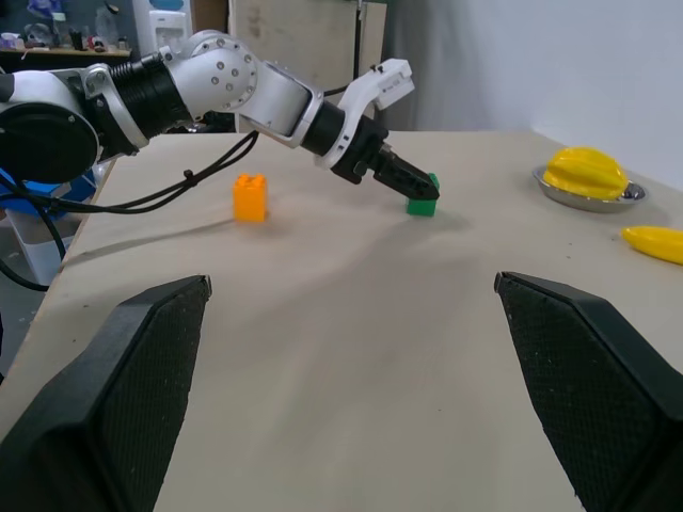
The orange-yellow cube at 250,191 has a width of 32 millimetres.
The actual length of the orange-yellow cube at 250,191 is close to 46 millimetres.
